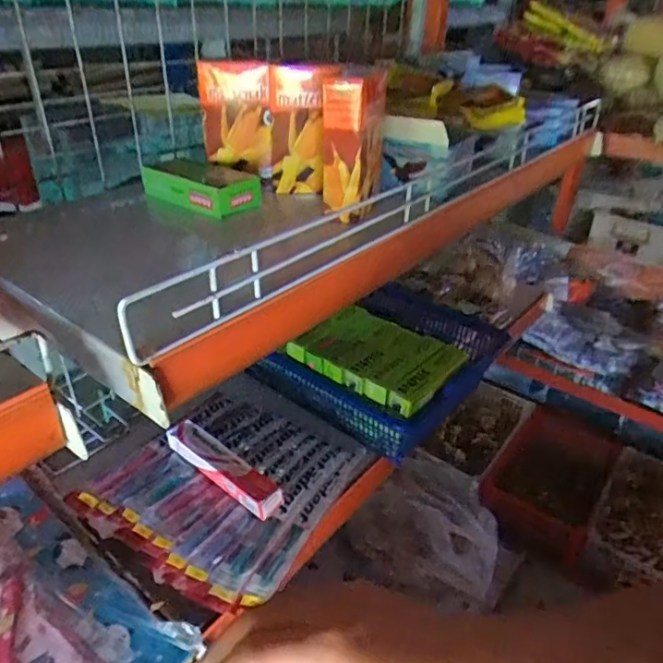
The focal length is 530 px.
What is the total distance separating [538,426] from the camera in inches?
65.94

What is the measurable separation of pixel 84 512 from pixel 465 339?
557mm

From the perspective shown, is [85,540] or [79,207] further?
[79,207]

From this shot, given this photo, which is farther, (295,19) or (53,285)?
(295,19)

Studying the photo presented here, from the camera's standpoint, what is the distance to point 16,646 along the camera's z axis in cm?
45.1

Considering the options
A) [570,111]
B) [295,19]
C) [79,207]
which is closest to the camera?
[79,207]

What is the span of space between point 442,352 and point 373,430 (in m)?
0.128

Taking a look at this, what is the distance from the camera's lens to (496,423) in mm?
1676

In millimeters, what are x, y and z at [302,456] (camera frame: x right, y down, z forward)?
(-35, 151, 639)

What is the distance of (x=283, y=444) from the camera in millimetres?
651

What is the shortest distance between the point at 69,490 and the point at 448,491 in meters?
0.963

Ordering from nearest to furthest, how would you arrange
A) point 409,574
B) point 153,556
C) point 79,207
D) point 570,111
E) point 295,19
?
point 153,556
point 79,207
point 570,111
point 295,19
point 409,574

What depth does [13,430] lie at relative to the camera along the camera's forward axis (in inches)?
10.92

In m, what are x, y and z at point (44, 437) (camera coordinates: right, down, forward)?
(-0.159, 0.058, 0.293)

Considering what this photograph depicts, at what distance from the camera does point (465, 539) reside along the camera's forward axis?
1219 mm

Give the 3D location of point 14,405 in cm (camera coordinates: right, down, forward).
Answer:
(-16.3, 3.8, 27.3)

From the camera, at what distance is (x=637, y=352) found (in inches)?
43.76

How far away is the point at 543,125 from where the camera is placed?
72.6 cm

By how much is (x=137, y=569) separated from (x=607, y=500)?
121.7cm

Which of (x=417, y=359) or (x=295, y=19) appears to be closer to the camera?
(x=417, y=359)

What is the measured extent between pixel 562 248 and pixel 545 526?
723 millimetres

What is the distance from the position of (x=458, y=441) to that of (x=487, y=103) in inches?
47.08

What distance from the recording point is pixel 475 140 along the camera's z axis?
0.656 meters
